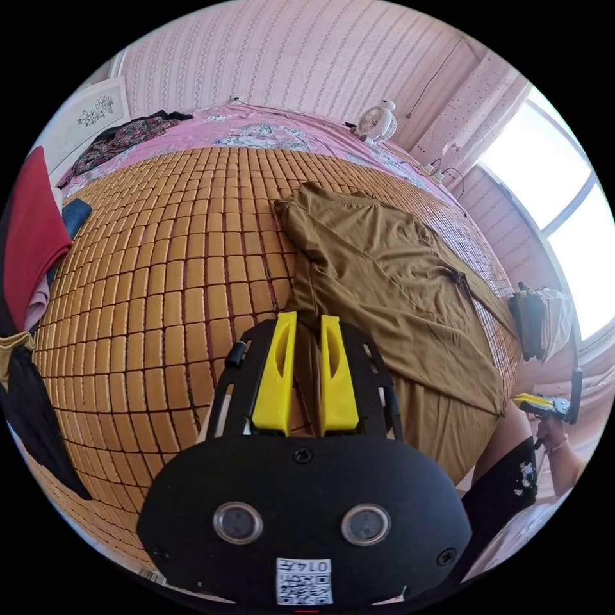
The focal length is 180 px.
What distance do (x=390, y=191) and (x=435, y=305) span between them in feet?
1.11

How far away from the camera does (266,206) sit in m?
0.23

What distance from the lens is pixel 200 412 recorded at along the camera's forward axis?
114 millimetres

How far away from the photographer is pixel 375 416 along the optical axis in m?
0.06

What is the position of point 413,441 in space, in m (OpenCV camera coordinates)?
(0.116, 0.141, 0.152)

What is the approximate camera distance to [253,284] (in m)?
0.17

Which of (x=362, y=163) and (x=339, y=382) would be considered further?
(x=362, y=163)

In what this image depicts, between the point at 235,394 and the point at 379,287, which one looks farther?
the point at 379,287

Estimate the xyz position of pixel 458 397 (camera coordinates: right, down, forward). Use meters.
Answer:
(0.215, 0.120, 0.191)

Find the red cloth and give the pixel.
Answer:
(29, 232)

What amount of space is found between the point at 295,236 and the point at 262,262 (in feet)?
0.18

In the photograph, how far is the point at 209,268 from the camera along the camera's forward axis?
16.4 cm

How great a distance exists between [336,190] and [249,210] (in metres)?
0.18

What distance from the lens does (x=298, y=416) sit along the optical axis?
13.7 cm

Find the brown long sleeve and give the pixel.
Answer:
(385, 281)

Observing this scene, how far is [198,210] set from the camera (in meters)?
0.19

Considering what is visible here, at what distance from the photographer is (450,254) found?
0.35 m

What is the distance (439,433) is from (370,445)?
216mm

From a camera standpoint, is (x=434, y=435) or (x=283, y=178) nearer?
(x=434, y=435)
